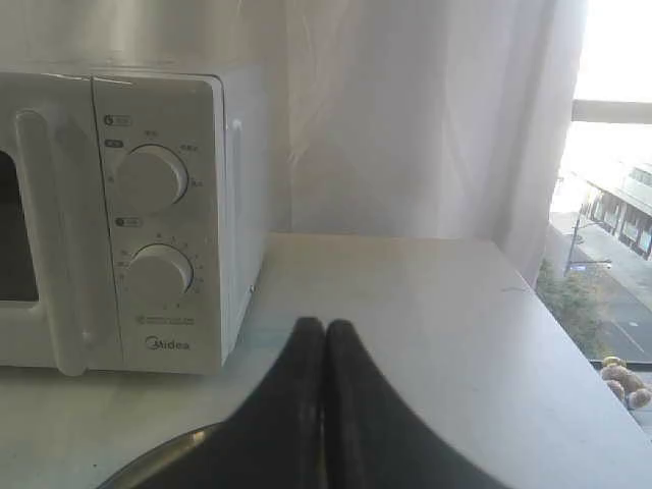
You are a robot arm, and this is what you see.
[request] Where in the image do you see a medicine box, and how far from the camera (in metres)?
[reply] not in view
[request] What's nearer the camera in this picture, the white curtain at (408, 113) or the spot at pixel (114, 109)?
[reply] the spot at pixel (114, 109)
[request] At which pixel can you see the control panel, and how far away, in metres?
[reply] (158, 218), 0.345 m
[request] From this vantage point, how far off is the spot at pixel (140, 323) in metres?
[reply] approximately 0.376 m
